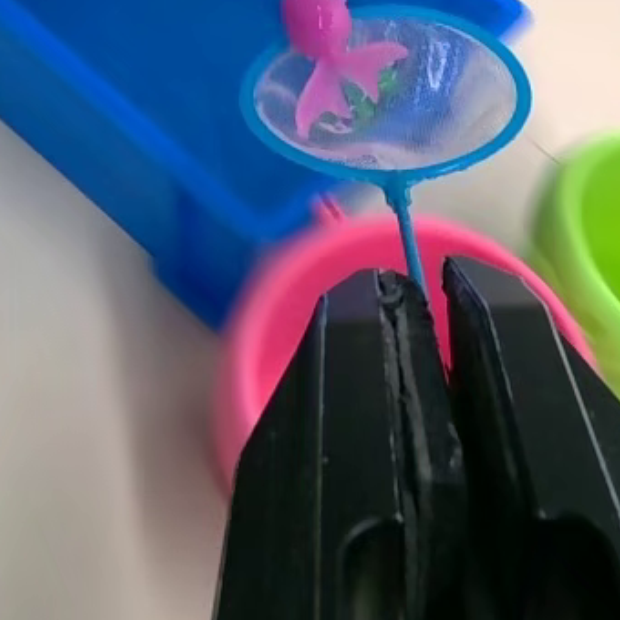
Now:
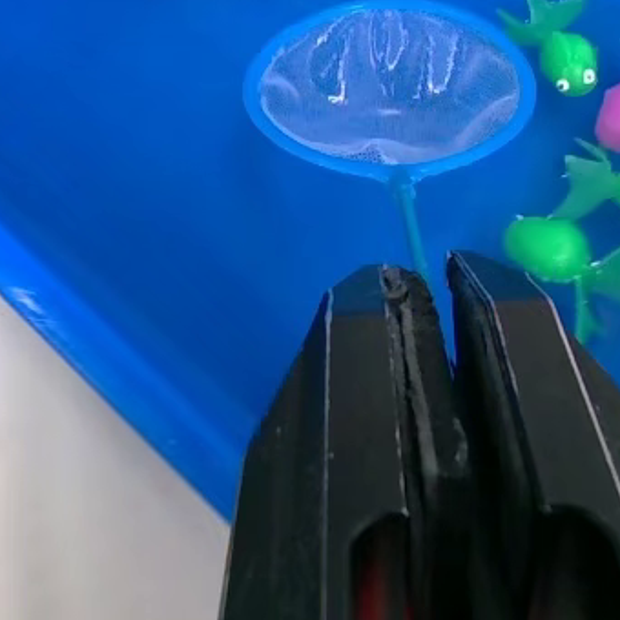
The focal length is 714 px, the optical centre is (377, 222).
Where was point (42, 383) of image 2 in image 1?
[18, 178]
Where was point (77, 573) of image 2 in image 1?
[35, 287]
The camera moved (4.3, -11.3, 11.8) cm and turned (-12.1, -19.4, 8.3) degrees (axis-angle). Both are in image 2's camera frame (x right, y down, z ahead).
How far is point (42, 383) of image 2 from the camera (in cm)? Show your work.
In image 1: (18, 178)
Lens distortion: small
Without the rotation = (18, 178) rotated by (12.1, 19.4, -8.3) degrees = (267, 67)
Disparity in y = 67 − 383 = -316 px
Pixels from centre = 67 − 222 = -155 px
Depth = (focal length × move down − pixels from centre × move ahead) / disparity = (714 × (-11.3) − (-155) × 11.8) / (-316) = (-8068.2 − (-1829)) / (-316) = -6239.2 / (-316) = 19.7 cm
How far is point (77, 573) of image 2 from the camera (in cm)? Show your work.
In image 1: (35, 287)
Lens distortion: small
Without the rotation = (35, 287) rotated by (12.1, 19.4, -8.3) degrees = (301, 163)
Disparity in y = 163 − 573 = -410 px
Pixels from centre = 163 − 222 = -59 px
Depth = (focal length × move down − pixels from centre × move ahead) / disparity = (714 × (-11.3) − (-59) × 11.8) / (-410) = (-8068.2 − (-696.2)) / (-410) = -7372 / (-410) = 18.0 cm
